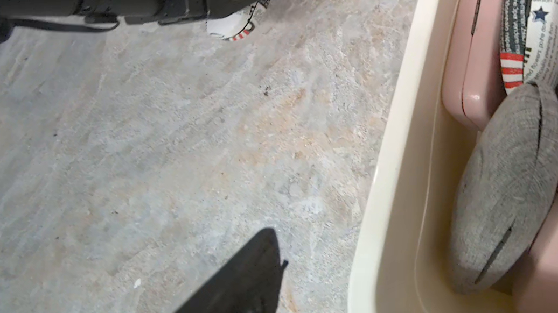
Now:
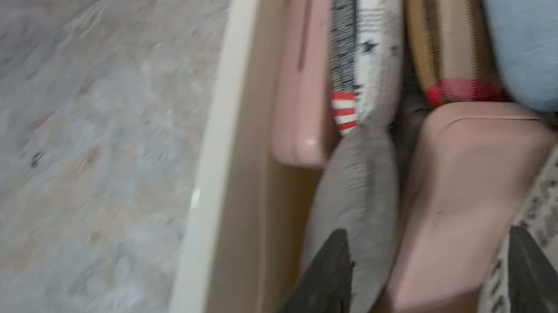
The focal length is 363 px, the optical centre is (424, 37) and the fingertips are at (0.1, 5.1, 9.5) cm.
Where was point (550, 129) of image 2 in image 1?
out of view
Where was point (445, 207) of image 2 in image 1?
out of view
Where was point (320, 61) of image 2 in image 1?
[491, 26]
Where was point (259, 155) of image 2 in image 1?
[432, 109]
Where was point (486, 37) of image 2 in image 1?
out of view
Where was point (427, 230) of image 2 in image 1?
out of view
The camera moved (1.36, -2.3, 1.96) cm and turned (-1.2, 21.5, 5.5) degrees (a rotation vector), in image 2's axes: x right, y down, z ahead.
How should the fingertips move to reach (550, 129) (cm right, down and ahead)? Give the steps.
In image 1: out of view, so can't triangulate
Depth ≈ 18.9 cm
Right of the camera ≈ 6.6 cm
Down from the camera ≈ 4.5 cm
From the fingertips = (right, down, depth) − fingertips = (6.6, 4.5, 18.9) − (0.1, 5.1, 9.5) = (6.5, -0.6, 9.4) cm
Between the fingers? no
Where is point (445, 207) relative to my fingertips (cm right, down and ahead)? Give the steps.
In image 1: out of view, so can't triangulate
Depth ≈ 17.5 cm
Right of the camera ≈ 1.1 cm
Down from the camera ≈ 7.6 cm
From the fingertips = (right, down, depth) − fingertips = (1.1, 7.6, 17.5) − (0.1, 5.1, 9.5) = (1.0, 2.5, 8.0) cm
Between the fingers? no
